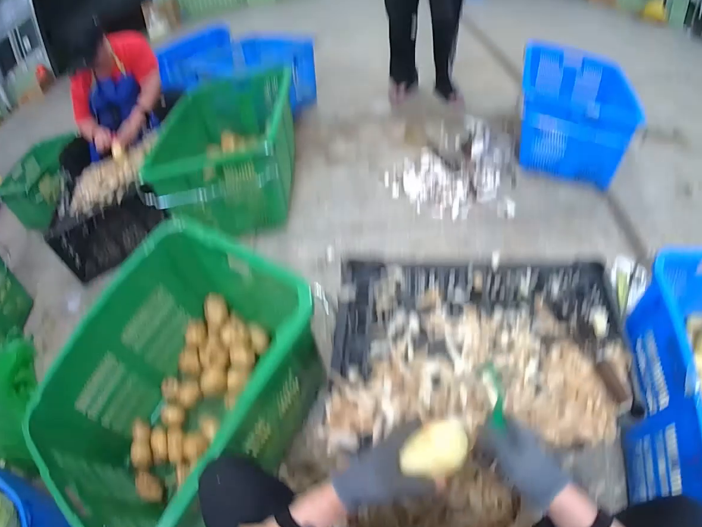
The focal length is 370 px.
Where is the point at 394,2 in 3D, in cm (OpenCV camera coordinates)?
(15.2, -119.9, 136.3)

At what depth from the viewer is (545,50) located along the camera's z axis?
122.8 cm

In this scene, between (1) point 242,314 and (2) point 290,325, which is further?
(1) point 242,314

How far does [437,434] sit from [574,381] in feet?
1.121

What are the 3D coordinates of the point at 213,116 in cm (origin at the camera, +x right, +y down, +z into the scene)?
(-64.4, -64.6, 147.7)

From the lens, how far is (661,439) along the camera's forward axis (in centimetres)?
47.6

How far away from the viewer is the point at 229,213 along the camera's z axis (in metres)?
1.135

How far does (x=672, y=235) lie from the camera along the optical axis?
37.34 inches

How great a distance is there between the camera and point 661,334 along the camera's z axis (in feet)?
1.699

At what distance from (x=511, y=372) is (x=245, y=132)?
1.423m

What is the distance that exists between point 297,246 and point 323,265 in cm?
12.6

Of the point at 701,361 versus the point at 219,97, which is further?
the point at 219,97

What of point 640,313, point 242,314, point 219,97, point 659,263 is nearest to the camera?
point 659,263

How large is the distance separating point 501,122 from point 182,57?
2045 millimetres

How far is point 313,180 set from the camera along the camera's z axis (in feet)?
4.547

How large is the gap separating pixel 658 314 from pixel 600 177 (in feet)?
2.537

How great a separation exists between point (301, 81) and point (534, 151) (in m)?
1.142

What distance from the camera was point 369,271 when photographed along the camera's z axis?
2.405ft

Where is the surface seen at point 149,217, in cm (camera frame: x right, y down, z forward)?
(-81.9, -17.6, 130.1)

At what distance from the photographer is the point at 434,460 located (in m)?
0.321

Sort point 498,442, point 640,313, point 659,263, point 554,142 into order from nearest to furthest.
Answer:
1. point 498,442
2. point 659,263
3. point 640,313
4. point 554,142

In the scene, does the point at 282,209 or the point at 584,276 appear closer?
the point at 584,276

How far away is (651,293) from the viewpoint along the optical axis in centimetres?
56.5
